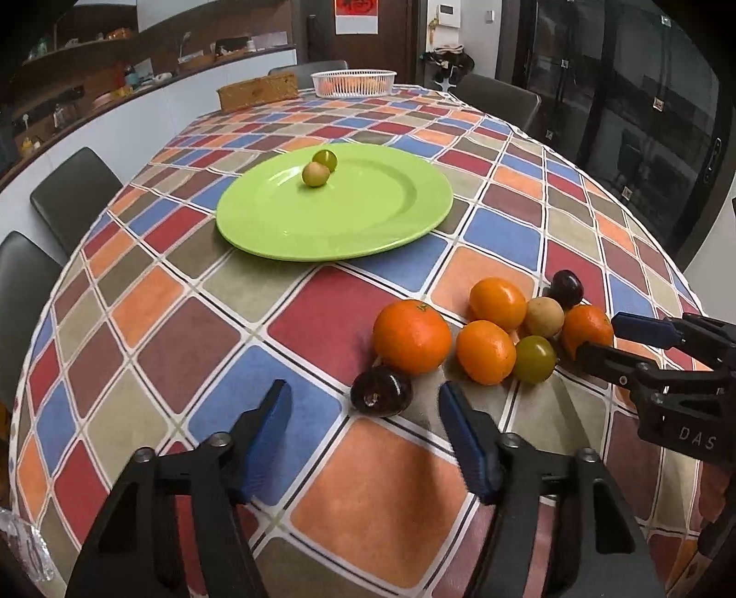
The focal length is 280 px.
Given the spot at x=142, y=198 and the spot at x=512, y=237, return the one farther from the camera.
Farther: the spot at x=142, y=198

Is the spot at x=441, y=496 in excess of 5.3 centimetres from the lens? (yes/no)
Yes

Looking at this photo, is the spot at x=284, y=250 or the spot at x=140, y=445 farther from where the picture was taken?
The spot at x=284, y=250 is more distant.

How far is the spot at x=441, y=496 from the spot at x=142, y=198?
Looks like 51.4 centimetres.

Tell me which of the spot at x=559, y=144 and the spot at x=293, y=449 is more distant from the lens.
Looks like the spot at x=559, y=144.

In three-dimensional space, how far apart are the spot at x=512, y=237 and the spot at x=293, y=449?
I get 24.1 centimetres.

